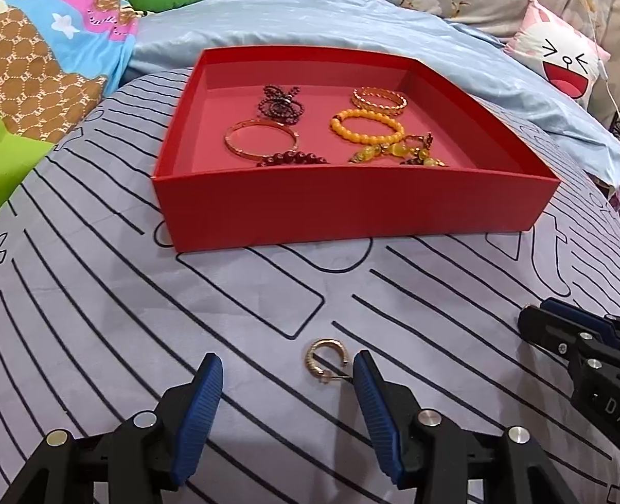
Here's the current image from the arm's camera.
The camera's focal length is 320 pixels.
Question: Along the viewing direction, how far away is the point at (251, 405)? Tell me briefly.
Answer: 11.3 cm or so.

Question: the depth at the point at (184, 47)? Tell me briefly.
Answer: Depth: 37.7 cm.

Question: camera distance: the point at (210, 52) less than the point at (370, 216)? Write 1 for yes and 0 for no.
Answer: 0

